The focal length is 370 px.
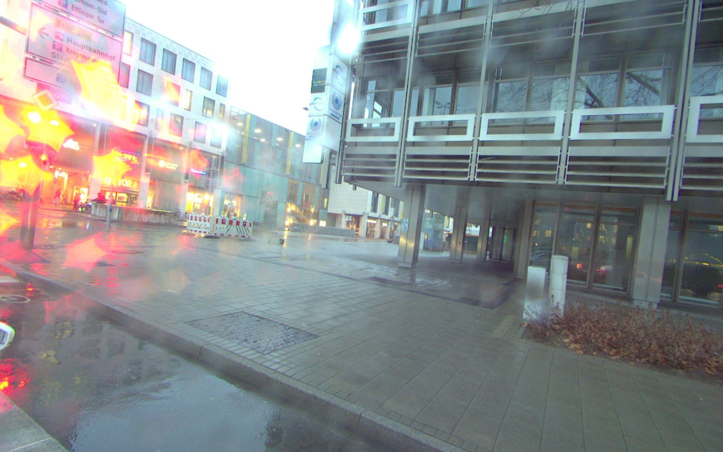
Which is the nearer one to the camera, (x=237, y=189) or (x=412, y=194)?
(x=412, y=194)

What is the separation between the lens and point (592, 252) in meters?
13.7

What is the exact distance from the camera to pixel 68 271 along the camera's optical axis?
7183mm

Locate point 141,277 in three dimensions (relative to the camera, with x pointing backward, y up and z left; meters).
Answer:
(-7.22, -0.78, 4.31)

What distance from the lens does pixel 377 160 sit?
13335 millimetres

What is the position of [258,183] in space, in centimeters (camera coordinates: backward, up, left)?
(-2014, 276, 570)

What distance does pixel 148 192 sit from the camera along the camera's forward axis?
45.2m

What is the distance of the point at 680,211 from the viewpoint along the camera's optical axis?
1258 centimetres

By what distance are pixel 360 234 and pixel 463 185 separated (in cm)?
6714

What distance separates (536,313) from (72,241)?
1319 cm

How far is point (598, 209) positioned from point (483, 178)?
539 centimetres

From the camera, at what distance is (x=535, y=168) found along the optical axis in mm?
11804

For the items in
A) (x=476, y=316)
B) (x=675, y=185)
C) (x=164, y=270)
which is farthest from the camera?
(x=675, y=185)

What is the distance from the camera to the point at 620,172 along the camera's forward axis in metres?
10.7

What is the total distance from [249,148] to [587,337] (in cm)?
6177

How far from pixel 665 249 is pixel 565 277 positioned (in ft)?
18.8

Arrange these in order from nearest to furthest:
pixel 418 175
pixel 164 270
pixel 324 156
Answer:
pixel 164 270
pixel 418 175
pixel 324 156

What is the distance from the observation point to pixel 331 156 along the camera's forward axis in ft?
53.8

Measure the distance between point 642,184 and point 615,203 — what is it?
13.4 feet

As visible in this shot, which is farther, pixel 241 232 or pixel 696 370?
pixel 241 232

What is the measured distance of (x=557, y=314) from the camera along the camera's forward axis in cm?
643

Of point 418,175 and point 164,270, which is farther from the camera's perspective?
point 418,175

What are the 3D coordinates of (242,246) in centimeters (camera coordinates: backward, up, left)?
(-2025, -56, 656)
